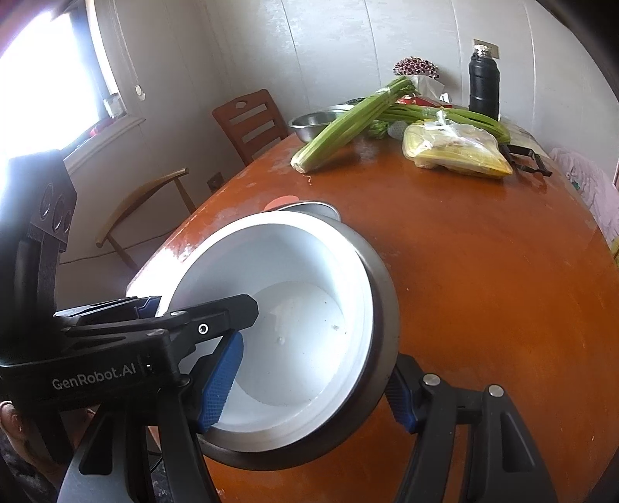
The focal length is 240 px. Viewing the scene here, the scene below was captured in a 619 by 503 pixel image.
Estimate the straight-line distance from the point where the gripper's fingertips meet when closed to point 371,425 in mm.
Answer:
97

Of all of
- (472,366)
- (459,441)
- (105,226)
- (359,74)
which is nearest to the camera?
(459,441)

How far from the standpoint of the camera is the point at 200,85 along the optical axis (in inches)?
35.16

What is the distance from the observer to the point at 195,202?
3.709 feet

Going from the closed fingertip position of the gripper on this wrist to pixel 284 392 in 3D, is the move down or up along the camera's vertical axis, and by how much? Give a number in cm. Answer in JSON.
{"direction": "down", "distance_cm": 2.6}

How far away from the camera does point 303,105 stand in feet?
3.465

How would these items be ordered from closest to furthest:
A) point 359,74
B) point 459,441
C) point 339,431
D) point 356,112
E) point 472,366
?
1. point 339,431
2. point 459,441
3. point 472,366
4. point 356,112
5. point 359,74

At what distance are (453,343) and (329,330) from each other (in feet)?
0.437

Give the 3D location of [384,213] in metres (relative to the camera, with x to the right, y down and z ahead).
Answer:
(0.106, -0.078, 0.304)

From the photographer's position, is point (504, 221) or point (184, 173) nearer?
point (504, 221)

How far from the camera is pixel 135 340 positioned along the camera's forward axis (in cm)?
6.0

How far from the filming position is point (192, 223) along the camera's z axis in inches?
15.81

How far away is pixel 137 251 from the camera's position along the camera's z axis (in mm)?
853

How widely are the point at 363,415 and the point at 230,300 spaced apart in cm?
8.4

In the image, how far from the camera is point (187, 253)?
34.1 cm

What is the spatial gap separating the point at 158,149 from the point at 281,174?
835 mm

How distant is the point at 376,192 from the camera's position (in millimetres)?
341

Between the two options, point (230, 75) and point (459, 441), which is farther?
point (230, 75)

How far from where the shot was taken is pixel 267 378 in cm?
11.8

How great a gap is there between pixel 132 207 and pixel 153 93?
0.558m

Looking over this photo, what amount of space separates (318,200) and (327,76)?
1003mm

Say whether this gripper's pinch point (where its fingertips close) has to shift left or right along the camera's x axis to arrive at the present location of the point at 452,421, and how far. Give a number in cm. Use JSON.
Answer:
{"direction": "right", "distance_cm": 4.3}

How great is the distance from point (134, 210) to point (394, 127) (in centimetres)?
100.4

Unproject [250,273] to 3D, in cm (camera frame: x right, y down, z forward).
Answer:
(-3.3, 0.2, 13.6)

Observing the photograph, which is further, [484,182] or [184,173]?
[184,173]

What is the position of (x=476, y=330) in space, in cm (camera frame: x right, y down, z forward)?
(15.6, 5.5, 17.4)

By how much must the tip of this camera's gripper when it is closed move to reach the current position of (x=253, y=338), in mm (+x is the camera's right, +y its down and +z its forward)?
(-32, 3, 3)
